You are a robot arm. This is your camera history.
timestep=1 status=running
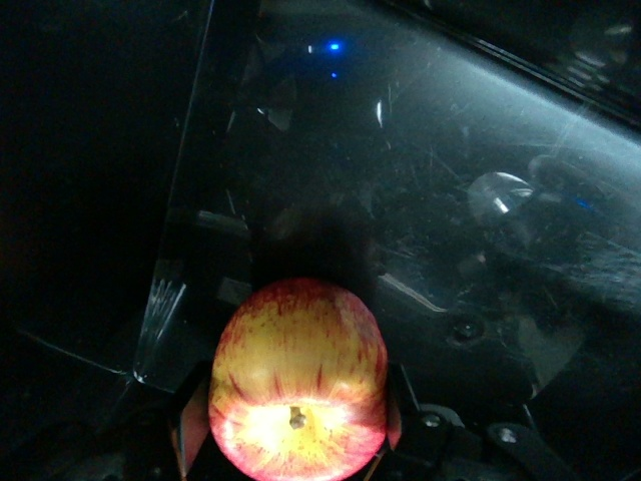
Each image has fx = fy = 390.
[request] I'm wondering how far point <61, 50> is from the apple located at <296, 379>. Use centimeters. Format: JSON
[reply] {"answer_cm": 14.2}
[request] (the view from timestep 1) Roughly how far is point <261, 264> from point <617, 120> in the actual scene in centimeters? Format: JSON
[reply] {"answer_cm": 14.7}
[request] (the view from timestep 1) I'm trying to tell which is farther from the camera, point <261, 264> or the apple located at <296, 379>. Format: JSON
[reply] {"answer": "point <261, 264>"}
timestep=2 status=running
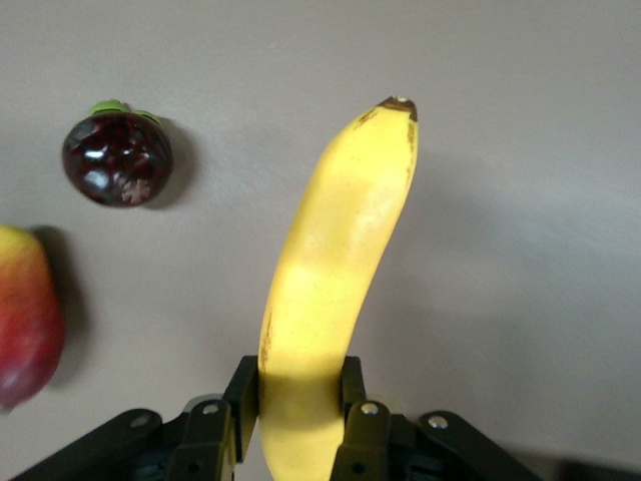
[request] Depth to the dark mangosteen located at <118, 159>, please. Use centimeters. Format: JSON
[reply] {"answer_cm": 22.2}
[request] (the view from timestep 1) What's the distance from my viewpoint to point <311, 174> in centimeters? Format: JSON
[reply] {"answer_cm": 15.3}
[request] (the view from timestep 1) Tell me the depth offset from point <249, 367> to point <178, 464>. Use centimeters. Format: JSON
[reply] {"answer_cm": -4.0}
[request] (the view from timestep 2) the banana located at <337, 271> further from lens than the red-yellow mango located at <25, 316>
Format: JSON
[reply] {"answer": false}
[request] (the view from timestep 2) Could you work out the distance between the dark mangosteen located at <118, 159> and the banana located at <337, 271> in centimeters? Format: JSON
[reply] {"answer_cm": 16.6}
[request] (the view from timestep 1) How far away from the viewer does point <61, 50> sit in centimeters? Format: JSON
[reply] {"answer_cm": 13.7}
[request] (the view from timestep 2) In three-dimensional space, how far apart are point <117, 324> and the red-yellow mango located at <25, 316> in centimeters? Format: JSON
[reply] {"answer_cm": 5.7}
